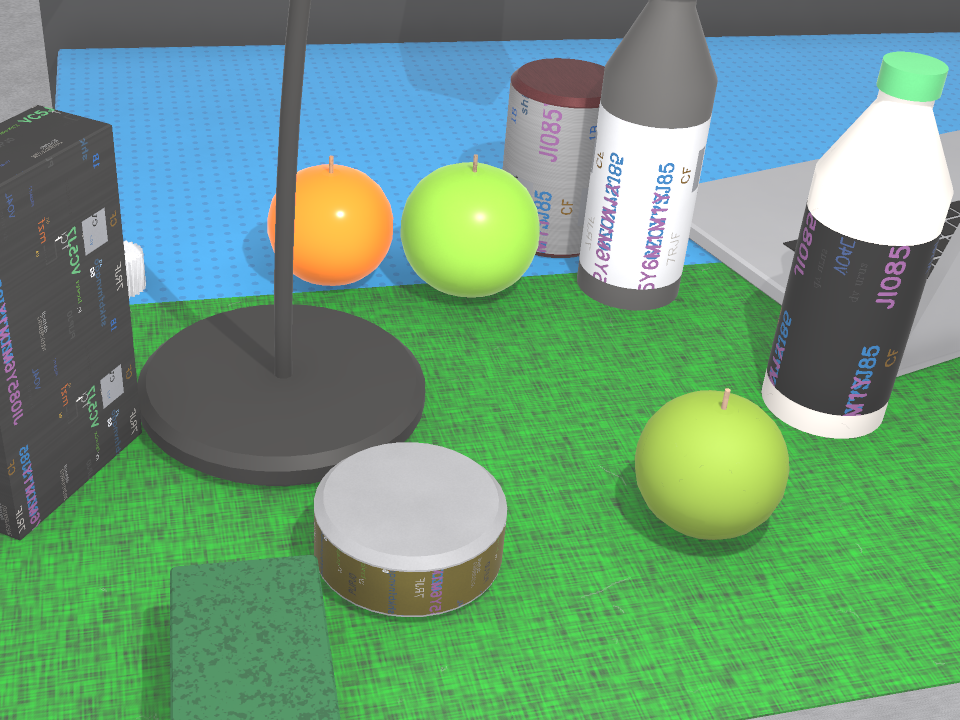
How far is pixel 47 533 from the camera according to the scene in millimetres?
564

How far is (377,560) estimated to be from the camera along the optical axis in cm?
51.8

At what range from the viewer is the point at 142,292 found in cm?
74.1

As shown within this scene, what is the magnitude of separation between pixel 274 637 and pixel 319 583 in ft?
0.11

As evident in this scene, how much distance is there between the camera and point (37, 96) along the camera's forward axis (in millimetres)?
3089

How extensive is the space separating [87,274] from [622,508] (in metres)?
0.27

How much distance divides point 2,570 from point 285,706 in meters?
0.17

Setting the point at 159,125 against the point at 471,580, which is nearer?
the point at 471,580

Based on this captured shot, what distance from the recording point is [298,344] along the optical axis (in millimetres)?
672

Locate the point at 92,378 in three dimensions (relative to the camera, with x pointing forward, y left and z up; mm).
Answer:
(574, 178, -8)

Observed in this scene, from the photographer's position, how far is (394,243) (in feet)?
2.67

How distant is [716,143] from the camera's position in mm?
986

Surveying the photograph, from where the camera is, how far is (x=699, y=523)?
564 mm

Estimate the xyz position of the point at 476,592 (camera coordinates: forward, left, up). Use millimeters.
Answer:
(541, 2, -100)

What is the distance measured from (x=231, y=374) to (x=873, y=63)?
77.3 centimetres

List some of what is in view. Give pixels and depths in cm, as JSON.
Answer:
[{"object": "bottle", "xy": [862, 258], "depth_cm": 60.9}]

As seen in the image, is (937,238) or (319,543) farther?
(937,238)

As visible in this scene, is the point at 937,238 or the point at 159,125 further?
the point at 159,125
